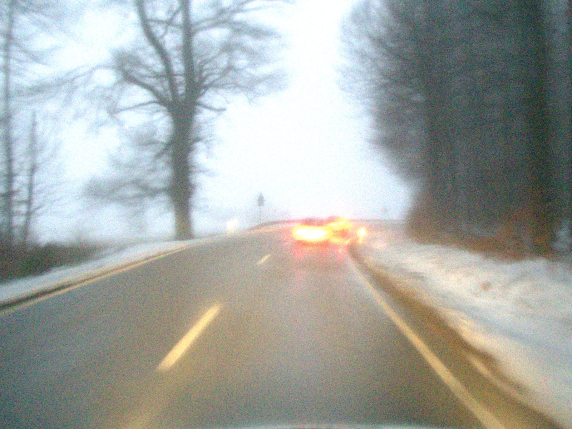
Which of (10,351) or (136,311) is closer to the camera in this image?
(10,351)

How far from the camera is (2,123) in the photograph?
20.4m

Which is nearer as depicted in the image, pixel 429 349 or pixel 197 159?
pixel 429 349

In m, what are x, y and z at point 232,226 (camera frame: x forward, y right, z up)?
(37.09, -3.43, -0.73)

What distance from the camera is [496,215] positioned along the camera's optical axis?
1978 centimetres

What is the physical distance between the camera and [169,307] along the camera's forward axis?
30.9 feet

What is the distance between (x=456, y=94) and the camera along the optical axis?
74.2ft

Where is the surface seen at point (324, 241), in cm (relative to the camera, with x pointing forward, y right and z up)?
(2968, 200, -132)

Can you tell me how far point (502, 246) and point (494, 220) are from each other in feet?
10.9

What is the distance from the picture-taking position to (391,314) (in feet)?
30.9

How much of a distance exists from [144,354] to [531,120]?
50.6 feet

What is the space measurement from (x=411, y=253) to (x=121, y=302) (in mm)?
17420

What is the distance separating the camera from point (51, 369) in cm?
574

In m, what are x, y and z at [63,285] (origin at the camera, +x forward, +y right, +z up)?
(11.52, -4.37, -1.32)

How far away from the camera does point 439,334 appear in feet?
25.8

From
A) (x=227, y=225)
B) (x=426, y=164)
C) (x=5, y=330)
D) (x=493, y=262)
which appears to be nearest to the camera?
(x=5, y=330)

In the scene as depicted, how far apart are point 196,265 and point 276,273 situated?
267 cm

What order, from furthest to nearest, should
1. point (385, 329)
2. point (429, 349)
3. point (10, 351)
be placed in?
point (385, 329), point (429, 349), point (10, 351)

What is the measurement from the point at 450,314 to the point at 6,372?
6710 millimetres

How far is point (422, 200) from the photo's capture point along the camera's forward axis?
31.0m

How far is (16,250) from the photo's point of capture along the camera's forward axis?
19357 millimetres

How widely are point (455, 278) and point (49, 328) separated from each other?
11.7 m

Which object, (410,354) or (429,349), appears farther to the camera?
(429,349)
